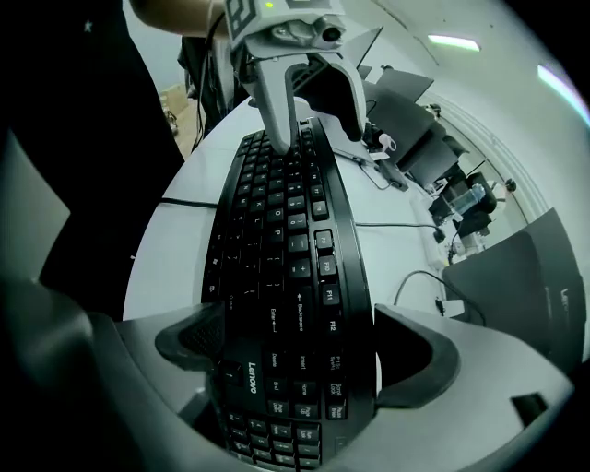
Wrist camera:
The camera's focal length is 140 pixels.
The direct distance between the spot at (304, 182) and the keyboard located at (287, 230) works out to 52 mm.
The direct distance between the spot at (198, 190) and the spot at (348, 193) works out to 270 mm.
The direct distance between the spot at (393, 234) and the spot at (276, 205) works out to 270 mm.
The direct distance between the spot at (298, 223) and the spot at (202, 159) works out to 218 mm.
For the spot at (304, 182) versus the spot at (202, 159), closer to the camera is the spot at (304, 182).
